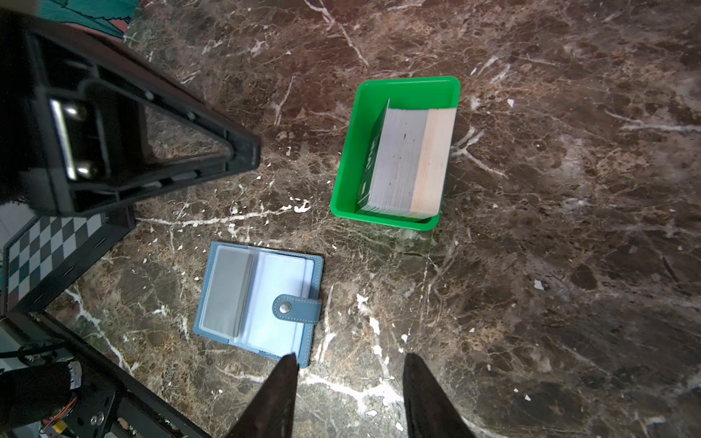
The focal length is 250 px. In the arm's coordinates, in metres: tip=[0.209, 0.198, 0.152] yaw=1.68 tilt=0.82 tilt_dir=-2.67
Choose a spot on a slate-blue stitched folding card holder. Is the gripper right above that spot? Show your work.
Slate-blue stitched folding card holder: pixel (259, 309)
Where the gripper would land: (400, 331)
Offset right in the image ≈ -0.146 m
Offset up in the image ≈ 0.017 m
Image right, in the arm's axes = (cos(yaw), sin(yaw)) = (cos(1.68), sin(1.68)) = (-0.109, 0.994)
Image up, in the arm's axes = (-sin(yaw), cos(yaw)) = (-0.994, -0.109)
Move = offset right · image right + offset up · image up = -0.146 · (-0.109, 0.994) + 0.017 · (-0.994, -0.109) = (-0.001, -0.147) m
Target = tip + move = (0.209, 0.198) + (-0.001, -0.147) = (0.208, 0.051) m
Length of the move = √((-0.001)² + (-0.147)²) = 0.147 m
Lined up (within 0.02 m)? 0.147 ≥ 0.02, so no
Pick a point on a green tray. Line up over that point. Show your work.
Green tray: pixel (422, 93)
Where the gripper would land: (400, 331)
Offset right in the image ≈ 0.038 m
Offset up in the image ≈ 0.199 m
Image right, in the arm's axes = (cos(yaw), sin(yaw)) = (cos(1.68), sin(1.68)) = (-0.109, 0.994)
Image up, in the arm's axes = (-sin(yaw), cos(yaw)) = (-0.994, -0.109)
Move = offset right · image right + offset up · image up = 0.038 · (-0.109, 0.994) + 0.199 · (-0.994, -0.109) = (-0.202, 0.016) m
Target = tip + move = (0.209, 0.198) + (-0.202, 0.016) = (0.007, 0.214) m
Length of the move = √((-0.202)² + 0.016²) = 0.203 m
Lined up before the move (within 0.02 m)? 0.203 ≥ 0.02, so no
